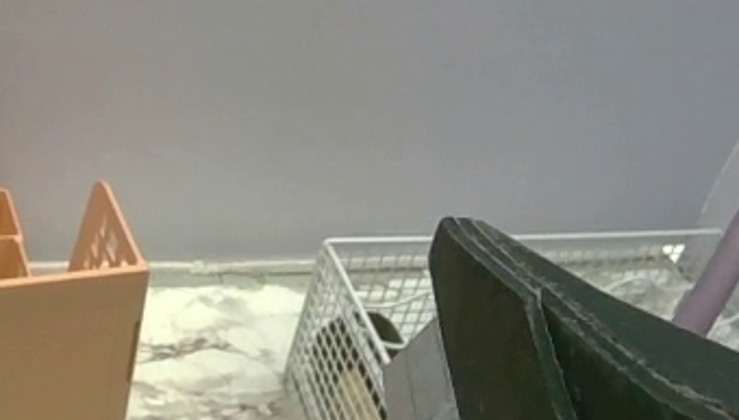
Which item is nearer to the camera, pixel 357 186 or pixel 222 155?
pixel 222 155

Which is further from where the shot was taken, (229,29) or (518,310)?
(229,29)

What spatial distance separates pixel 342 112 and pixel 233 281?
0.609 feet

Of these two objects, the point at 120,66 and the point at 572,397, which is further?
the point at 120,66

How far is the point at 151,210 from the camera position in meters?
0.831

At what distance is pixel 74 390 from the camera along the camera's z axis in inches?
18.24

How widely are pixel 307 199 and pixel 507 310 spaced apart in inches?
30.41

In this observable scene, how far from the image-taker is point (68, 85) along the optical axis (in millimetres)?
723

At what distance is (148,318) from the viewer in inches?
31.54

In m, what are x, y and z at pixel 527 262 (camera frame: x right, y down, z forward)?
(0.019, 0.006, 0.126)

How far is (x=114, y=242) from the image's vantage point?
1.559ft

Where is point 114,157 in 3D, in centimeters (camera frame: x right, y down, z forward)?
(-21.9, -4.4, 78.3)

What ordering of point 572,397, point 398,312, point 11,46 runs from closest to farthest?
1. point 572,397
2. point 11,46
3. point 398,312

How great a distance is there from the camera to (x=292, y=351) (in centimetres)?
77.9

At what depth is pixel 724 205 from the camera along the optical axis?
3.553 feet

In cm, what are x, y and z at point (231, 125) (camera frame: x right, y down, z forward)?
(-12.0, -7.3, 80.6)

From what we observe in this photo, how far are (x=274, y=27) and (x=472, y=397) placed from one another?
654 mm

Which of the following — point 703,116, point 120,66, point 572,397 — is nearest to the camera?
point 572,397

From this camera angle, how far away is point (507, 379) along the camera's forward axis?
0.404ft

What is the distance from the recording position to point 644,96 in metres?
0.968

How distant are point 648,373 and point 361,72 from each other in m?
0.744

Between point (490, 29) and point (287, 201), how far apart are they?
239 millimetres

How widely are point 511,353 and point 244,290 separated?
755 millimetres
